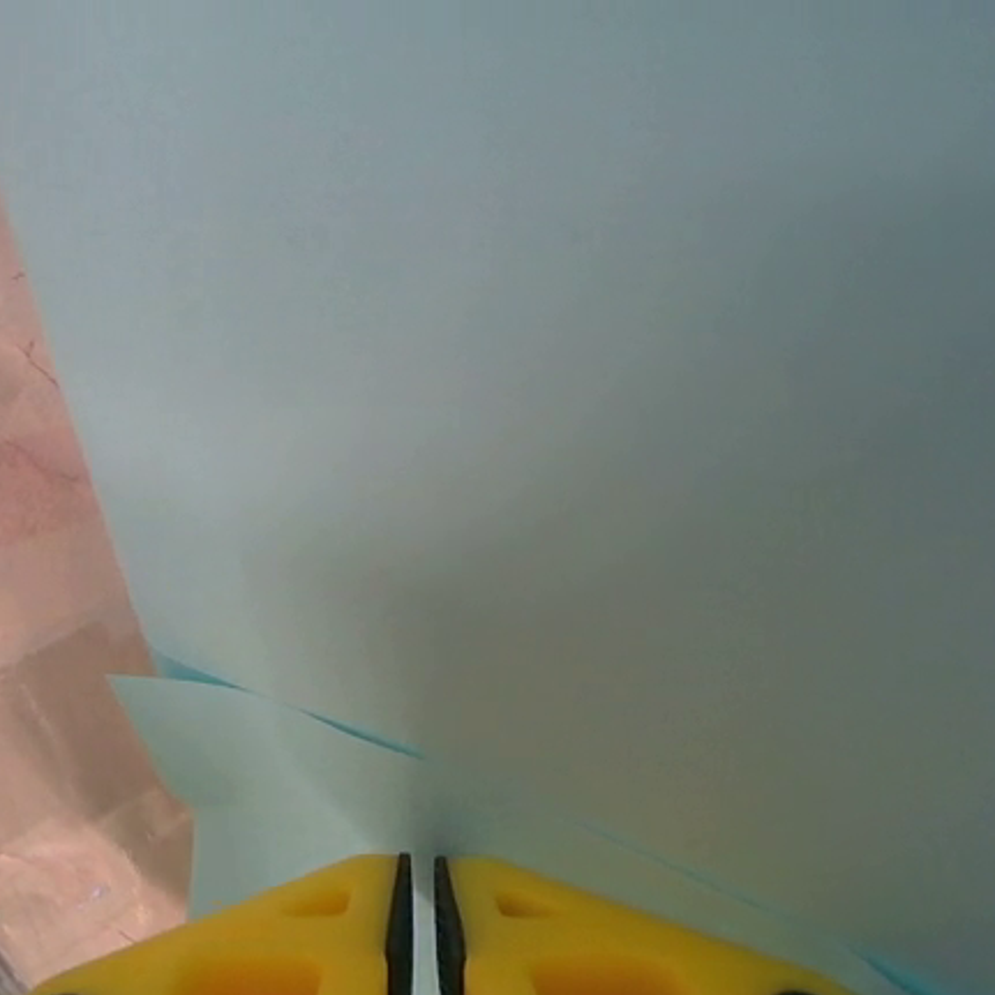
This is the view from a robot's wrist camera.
**Please report the left/right offset of the paper seen at (626, 405) from the gripper. Report lengths in cm. Answer in JSON. Use signs: + is right.**
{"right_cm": 1.2}

**Depth to the paper seen at (626, 405), please. Report lengths in cm. Answer in JSON.**
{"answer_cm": 5.9}

**Point the gripper at the paper seen at (626, 405): going by the camera picture, up or down? Answer in JSON.**
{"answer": "up"}

